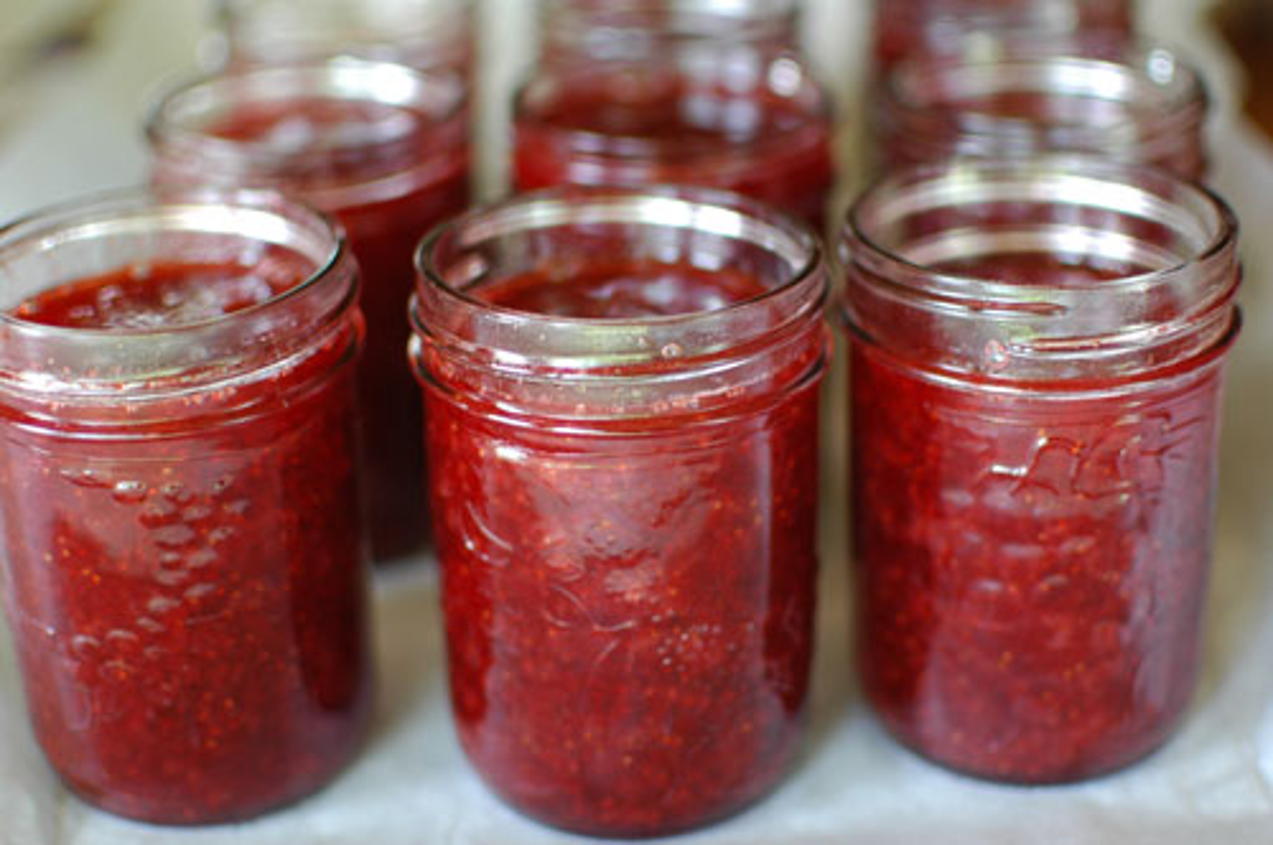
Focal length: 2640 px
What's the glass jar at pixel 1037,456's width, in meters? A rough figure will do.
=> 0.06 meters.
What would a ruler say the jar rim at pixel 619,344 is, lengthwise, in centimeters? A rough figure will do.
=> 7 centimeters.
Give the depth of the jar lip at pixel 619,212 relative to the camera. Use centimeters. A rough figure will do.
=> 49 centimeters.
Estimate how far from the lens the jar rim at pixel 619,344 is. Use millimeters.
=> 423 millimeters.
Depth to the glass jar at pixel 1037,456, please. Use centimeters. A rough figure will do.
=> 44 centimeters.
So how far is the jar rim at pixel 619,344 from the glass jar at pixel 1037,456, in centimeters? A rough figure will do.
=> 7 centimeters.
